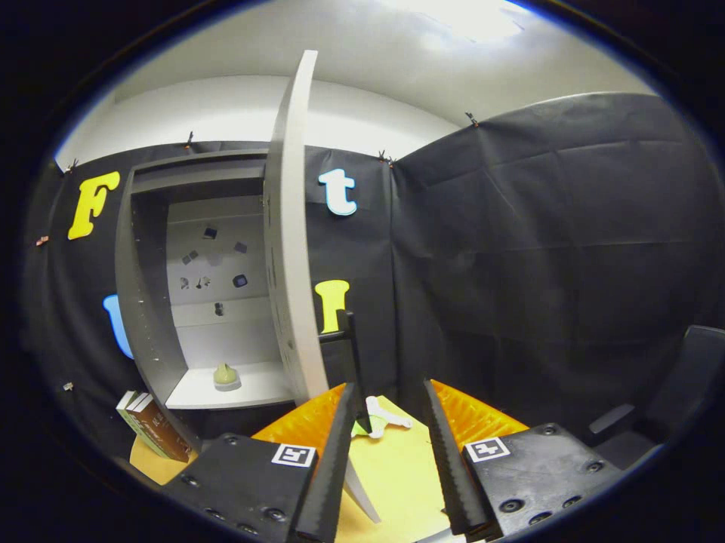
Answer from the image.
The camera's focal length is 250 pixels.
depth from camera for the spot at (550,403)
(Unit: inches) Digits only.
23
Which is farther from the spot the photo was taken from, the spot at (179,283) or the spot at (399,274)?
spot at (399,274)
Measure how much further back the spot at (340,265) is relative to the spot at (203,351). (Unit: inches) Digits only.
23
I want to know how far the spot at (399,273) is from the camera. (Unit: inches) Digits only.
52
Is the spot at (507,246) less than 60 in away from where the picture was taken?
Yes.
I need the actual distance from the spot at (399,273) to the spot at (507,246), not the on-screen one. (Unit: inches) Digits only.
25
